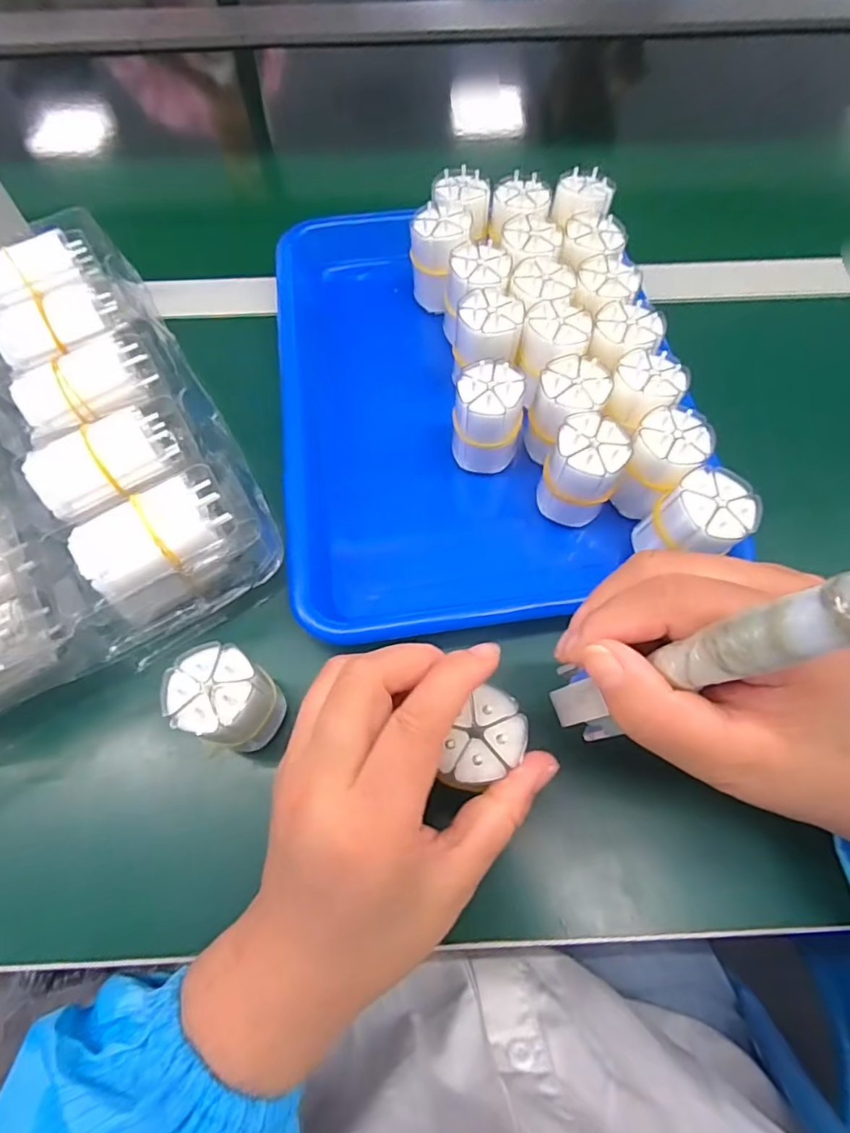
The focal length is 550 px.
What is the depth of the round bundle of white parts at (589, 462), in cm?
30.4
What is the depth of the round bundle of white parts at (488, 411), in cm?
32.0
